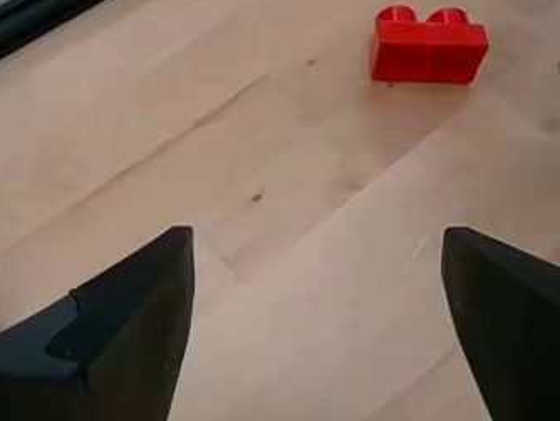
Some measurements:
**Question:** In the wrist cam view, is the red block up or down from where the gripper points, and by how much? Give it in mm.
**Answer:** 15 millimetres up

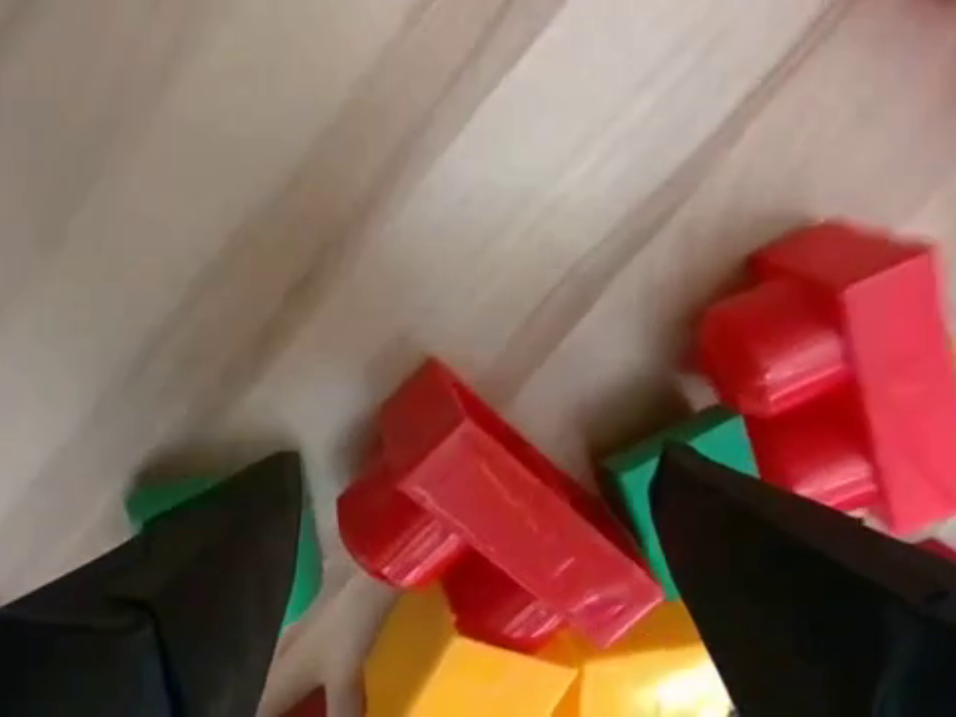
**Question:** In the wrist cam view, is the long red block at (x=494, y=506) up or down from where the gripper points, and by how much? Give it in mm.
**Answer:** 11 millimetres down

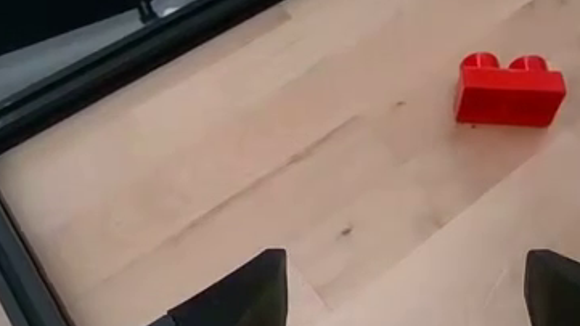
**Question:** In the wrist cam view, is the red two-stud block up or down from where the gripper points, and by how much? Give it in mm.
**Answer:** 5 millimetres up

